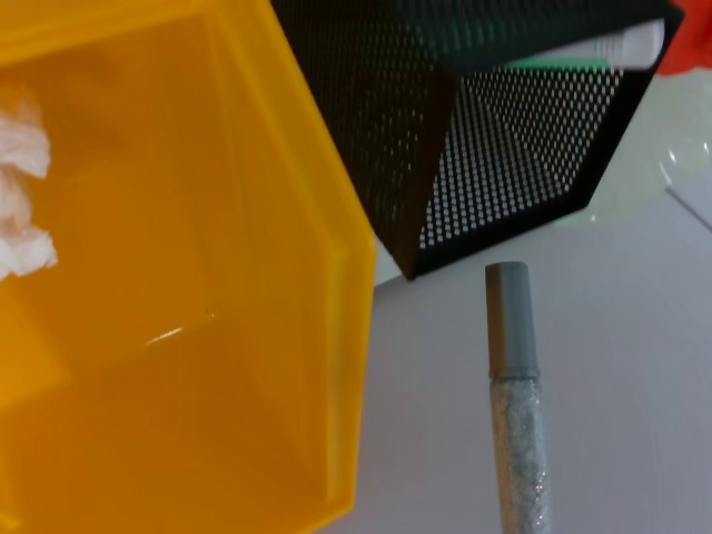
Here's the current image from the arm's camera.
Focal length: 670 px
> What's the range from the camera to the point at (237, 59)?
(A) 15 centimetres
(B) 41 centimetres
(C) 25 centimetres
(A)
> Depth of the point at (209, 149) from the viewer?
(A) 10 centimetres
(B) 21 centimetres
(B)
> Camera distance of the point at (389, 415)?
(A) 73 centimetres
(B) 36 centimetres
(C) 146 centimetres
(B)
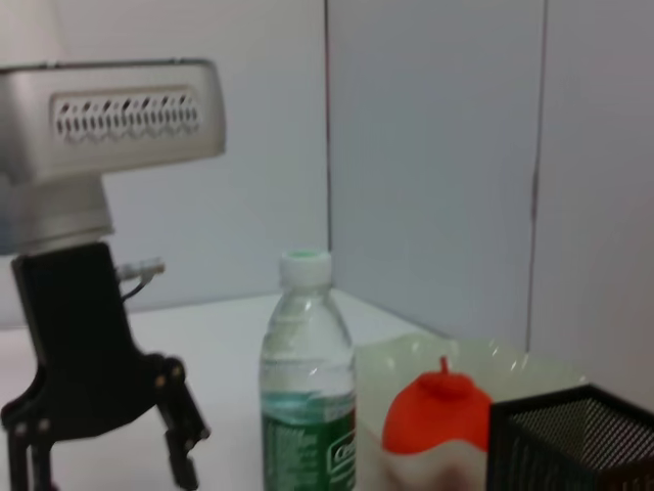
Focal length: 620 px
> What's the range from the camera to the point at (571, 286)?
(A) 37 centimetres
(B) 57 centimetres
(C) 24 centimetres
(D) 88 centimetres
(B)
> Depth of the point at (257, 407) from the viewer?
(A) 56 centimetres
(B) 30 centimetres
(A)
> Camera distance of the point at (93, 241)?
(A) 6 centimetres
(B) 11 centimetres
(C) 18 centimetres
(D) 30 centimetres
(D)
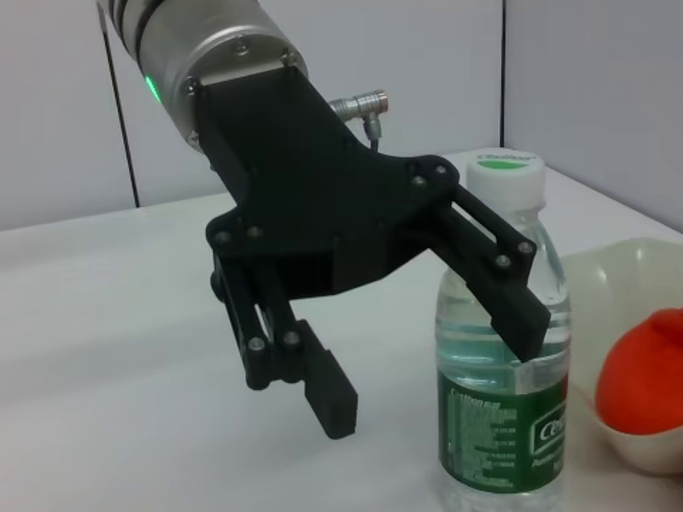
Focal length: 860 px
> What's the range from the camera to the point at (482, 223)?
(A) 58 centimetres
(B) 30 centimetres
(B)
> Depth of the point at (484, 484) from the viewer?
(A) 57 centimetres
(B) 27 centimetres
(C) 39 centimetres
(C)
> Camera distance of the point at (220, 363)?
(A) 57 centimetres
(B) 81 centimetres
(A)
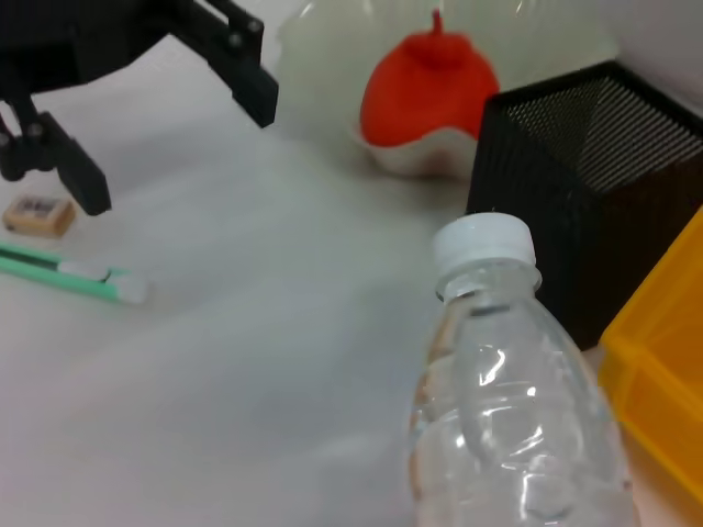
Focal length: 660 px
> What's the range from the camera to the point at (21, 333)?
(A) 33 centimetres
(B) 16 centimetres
(A)
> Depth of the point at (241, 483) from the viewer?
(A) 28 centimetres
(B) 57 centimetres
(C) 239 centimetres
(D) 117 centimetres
(A)
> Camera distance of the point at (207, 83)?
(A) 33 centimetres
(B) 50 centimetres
(B)
